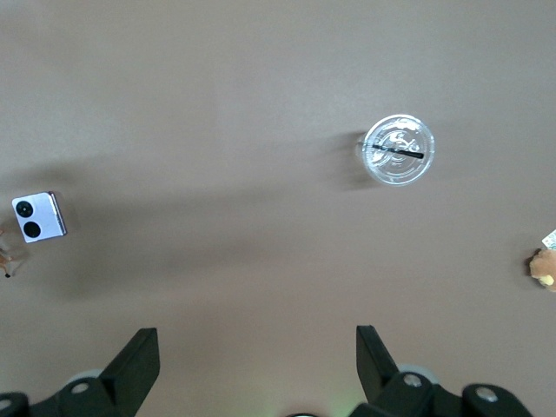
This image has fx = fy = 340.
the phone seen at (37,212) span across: 7.9 cm
